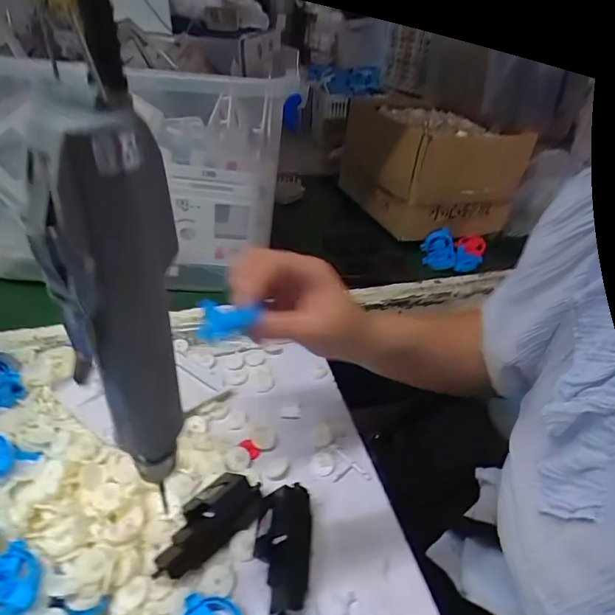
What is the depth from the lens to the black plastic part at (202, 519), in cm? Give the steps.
Opposite edges: (153, 575), (259, 486)
Actual span across the line of sight ~ 11.7 cm
Span in pixels = sqrt((259 - 153)**2 + (575 - 486)**2) = 138 px
Focal length ~ 440 px
Distance = focal length * actual span / span in pixels = 440 * 11.7 / 138 = 37.3 cm
